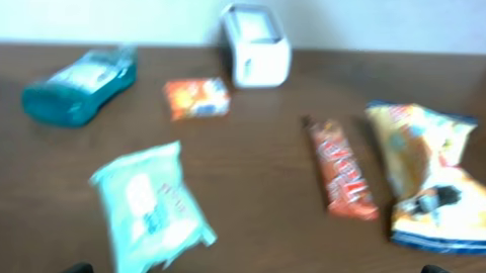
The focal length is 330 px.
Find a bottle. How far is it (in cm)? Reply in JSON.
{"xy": [63, 100], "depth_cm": 35.9}
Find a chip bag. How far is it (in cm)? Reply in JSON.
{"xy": [455, 217], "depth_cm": 31.5}
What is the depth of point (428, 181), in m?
0.33
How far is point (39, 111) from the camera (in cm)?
36.5
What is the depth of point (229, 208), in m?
0.32
